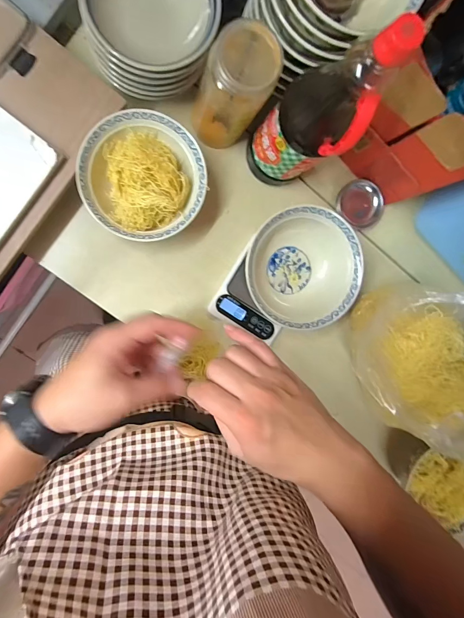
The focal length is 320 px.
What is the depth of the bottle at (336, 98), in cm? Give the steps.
Edges: (248, 147), (421, 42)
True size: about 27.2 cm
Apparent size = sqrt((421 - 248)^2 + (147 - 42)^2) = 202 px
Distance from the camera = focal length * true size / apparent size = 320 * 27.2 / 202 = 43.1 cm
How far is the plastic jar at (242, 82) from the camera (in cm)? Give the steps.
Edges: (260, 22), (212, 148)
True size: about 19.7 cm
Apparent size = sqrt((260 - 212)^2 + (148 - 22)^2) = 135 px
Distance from the camera = focal length * true size / apparent size = 320 * 19.7 / 135 = 46.7 cm
